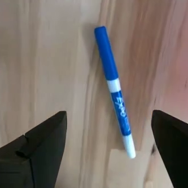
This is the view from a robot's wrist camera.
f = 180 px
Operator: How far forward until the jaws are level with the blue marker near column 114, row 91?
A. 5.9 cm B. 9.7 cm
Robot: A.
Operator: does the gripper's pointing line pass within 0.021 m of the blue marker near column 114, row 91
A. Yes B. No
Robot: A.
